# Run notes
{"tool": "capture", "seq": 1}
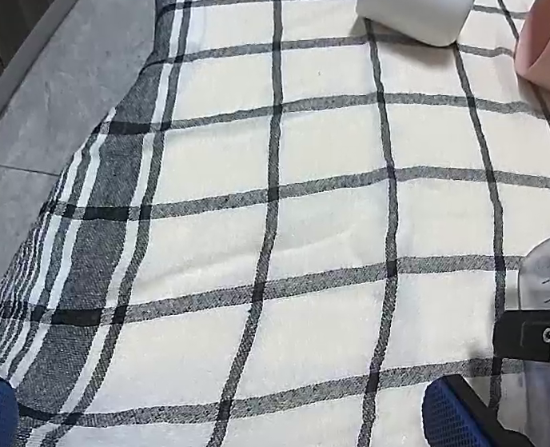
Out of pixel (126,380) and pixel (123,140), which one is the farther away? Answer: pixel (123,140)
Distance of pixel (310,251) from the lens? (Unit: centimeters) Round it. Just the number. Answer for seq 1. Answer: 22
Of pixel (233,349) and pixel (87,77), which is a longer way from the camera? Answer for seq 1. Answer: pixel (87,77)
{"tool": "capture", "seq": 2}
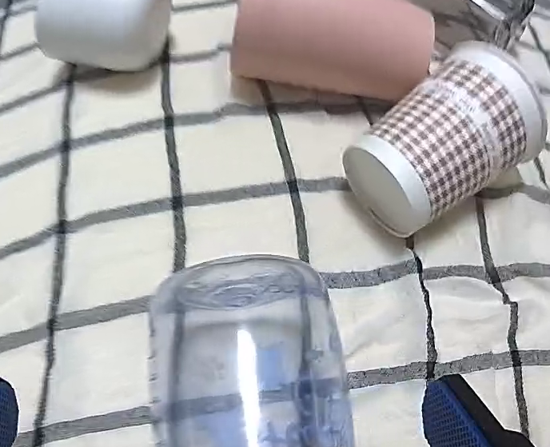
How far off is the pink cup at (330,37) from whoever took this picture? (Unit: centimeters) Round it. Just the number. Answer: 24
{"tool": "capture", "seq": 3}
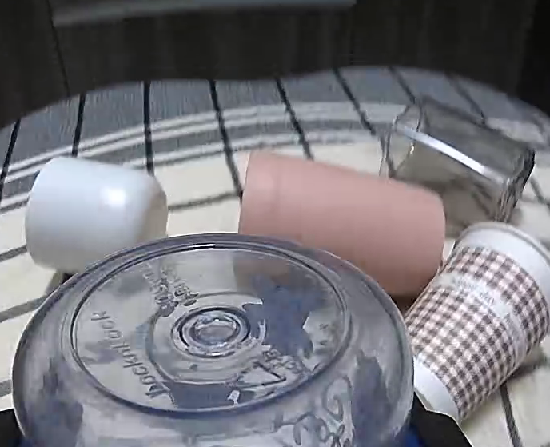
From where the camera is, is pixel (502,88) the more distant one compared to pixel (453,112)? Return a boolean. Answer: true
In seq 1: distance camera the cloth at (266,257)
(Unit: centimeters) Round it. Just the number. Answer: 22
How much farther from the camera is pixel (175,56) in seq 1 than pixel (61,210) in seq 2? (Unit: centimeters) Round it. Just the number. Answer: 4
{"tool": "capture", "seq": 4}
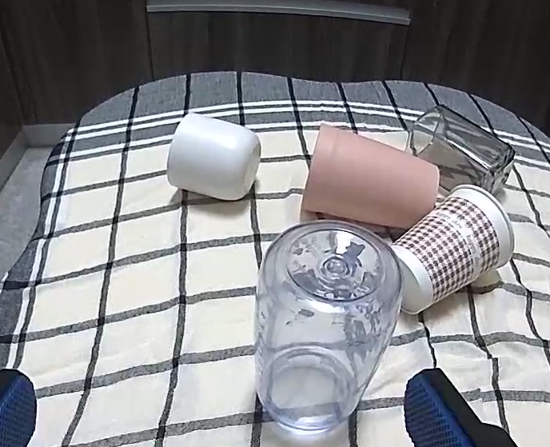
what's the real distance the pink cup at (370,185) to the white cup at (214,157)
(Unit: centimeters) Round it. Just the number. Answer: 13
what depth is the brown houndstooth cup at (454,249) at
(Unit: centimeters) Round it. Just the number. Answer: 33
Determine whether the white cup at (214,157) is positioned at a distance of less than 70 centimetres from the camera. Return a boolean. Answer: true
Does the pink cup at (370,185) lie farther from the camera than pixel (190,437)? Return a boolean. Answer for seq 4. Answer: true
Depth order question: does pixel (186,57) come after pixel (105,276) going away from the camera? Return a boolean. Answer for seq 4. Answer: true
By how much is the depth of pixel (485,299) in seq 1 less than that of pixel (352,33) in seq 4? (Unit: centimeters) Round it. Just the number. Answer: 83
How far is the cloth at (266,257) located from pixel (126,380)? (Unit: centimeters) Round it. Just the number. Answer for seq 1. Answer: 8
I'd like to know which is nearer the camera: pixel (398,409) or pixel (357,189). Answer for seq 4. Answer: pixel (398,409)
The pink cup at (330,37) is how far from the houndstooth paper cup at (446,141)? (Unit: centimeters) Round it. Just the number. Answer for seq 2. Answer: 8
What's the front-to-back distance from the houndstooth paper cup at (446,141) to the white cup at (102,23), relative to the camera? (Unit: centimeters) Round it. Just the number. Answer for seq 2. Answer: 3
